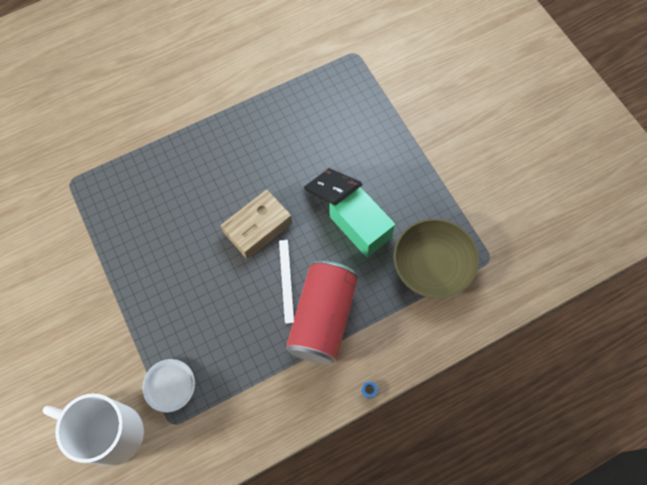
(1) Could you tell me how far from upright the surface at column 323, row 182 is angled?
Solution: Roughly 48°.
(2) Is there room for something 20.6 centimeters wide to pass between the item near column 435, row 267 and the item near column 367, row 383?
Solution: Nope.
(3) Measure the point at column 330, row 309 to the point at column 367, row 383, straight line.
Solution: Roughly 11.1 centimeters.
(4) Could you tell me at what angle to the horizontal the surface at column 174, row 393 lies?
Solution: Roughly 0°.
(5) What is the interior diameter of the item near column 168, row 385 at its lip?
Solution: Roughly 6.4 centimeters.
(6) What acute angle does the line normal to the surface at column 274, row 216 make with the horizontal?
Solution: Roughly 90°.
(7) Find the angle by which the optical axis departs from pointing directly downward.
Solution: Roughly 21°.
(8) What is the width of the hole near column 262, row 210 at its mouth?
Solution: Roughly 1.4 centimeters.
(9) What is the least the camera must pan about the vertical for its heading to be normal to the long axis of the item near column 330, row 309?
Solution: Roughly 75°.
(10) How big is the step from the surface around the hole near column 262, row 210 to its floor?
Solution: Roughly 0.6 centimeters.
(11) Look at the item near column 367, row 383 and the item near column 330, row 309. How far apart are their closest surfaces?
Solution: Roughly 4.6 centimeters.
